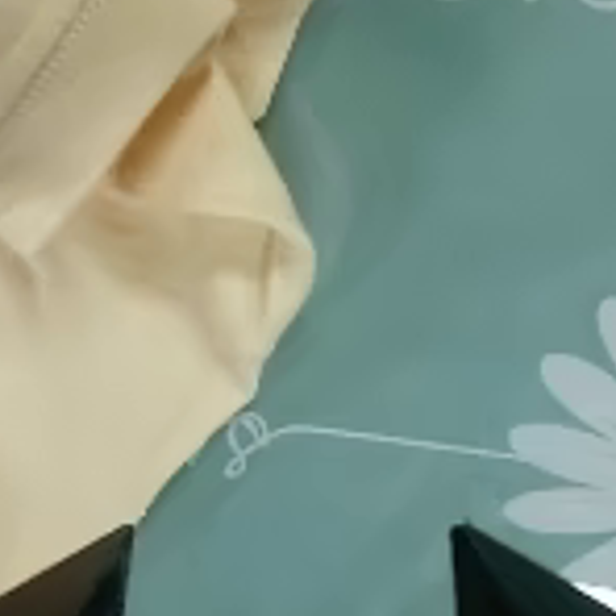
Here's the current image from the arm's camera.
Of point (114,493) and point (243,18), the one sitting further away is point (114,493).
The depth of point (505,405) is 252 millimetres.
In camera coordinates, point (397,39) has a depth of 229 millimetres.
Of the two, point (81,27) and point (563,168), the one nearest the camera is point (81,27).
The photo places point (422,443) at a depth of 260 millimetres.
